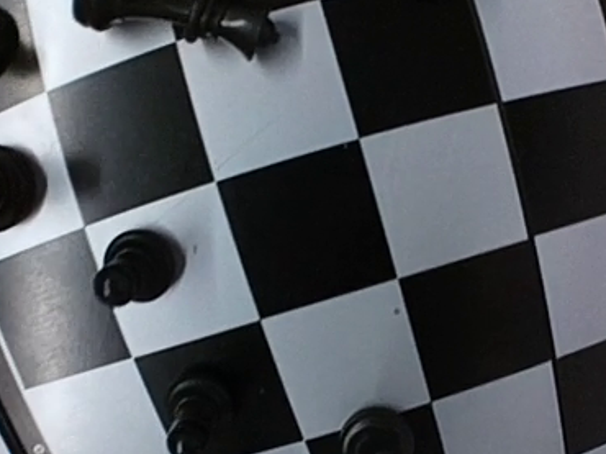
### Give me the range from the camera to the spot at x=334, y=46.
4.5 inches.

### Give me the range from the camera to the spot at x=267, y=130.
4.6 inches.

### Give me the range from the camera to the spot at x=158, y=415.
4.9 inches.

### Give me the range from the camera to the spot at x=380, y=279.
4.8 inches.

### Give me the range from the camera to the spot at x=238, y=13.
4.1 inches.

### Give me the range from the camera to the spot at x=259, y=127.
4.6 inches.

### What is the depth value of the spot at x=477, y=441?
5.0 inches.

